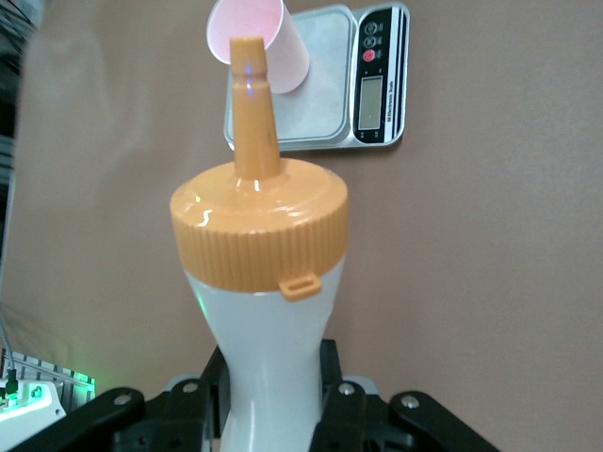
is the scale near <325, 93> nearer to camera compared to the spot at pixel <181, 130>
Answer in JSON. -> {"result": true}
What's the distance between the pink cup near <273, 42> and the spot at pixel <428, 270> in cm? Answer in JSON. -> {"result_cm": 24.8}
nearer the camera? the sauce bottle near <259, 282> or the spot at pixel <85, 340>
Answer in JSON. -> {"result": "sauce bottle near <259, 282>"}
depth of the pink cup near <273, 42>
Use cm. Answer in JSON. -> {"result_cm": 29.9}
Give me the direct distance from the scale near <325, 93> to the sauce bottle near <259, 282>. Use cm. Answer in JSON. -> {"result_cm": 32.3}
